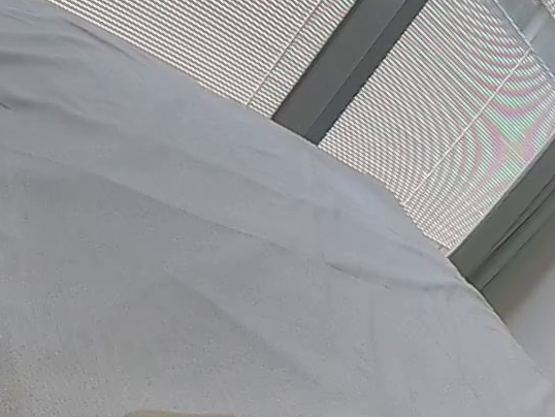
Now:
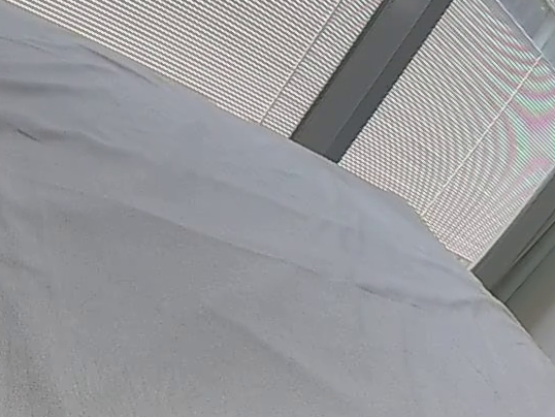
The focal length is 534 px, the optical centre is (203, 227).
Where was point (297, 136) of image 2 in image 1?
[278, 117]
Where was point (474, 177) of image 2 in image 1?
[454, 164]
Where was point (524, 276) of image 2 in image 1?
[501, 264]
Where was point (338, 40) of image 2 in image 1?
[323, 22]
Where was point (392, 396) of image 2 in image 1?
[355, 373]
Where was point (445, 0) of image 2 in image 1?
out of view
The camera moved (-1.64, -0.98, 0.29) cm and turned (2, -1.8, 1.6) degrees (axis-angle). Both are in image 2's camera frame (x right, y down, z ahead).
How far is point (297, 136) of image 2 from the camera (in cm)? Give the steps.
Match in image 1: (278, 117)
Lens distortion: small
With the camera's turn undone = (278, 117) rotated by (-2, 1.8, -1.6) degrees = (292, 134)
Parallax in x = 292 − 297 = -5 px, too small to triangulate
Depth ≈ 157.3 cm
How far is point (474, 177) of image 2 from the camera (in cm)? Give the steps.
Match in image 1: (454, 164)
Lens distortion: too large to triangulate
Depth ≈ 176.3 cm
